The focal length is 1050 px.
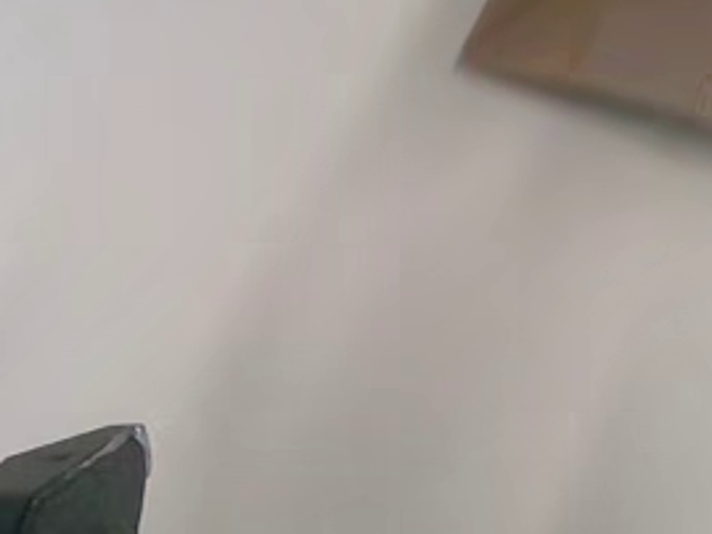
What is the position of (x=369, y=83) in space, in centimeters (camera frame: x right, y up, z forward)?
(0.3, 4.1, 23.9)

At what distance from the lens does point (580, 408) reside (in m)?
0.190

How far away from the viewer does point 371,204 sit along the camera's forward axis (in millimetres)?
223

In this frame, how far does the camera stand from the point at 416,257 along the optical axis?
215 millimetres

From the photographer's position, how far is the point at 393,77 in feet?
0.783

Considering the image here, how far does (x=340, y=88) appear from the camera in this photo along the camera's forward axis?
0.239m

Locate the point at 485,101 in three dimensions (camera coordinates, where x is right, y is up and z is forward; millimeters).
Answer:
(29, 36, 233)

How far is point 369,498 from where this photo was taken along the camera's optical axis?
0.184m

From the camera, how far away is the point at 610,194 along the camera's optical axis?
0.219 metres

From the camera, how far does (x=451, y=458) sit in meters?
0.189

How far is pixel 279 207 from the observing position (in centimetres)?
22.5

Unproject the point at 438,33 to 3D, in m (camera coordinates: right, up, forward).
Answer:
(0.019, 0.053, 0.243)
